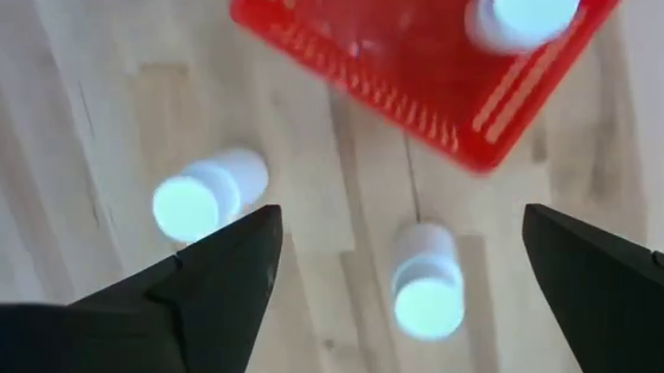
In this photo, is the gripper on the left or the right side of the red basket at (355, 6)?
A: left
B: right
B
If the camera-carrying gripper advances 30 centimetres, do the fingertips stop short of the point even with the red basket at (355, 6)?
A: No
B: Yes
A
